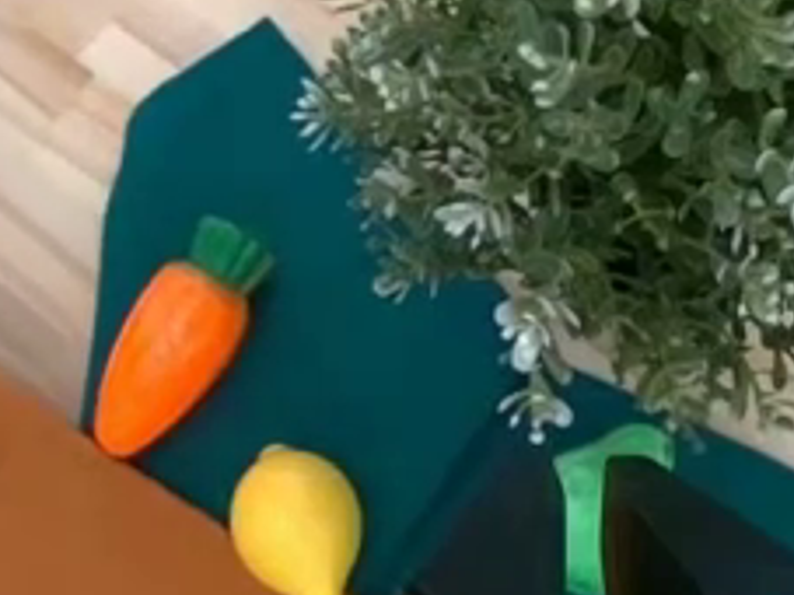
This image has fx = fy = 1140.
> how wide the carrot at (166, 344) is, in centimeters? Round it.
4 centimeters
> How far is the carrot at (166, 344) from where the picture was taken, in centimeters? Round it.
40 centimeters
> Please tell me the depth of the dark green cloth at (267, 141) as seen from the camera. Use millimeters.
449 millimeters
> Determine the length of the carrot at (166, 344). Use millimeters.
92 millimeters
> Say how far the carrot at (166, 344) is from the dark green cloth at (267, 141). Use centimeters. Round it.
10 centimeters
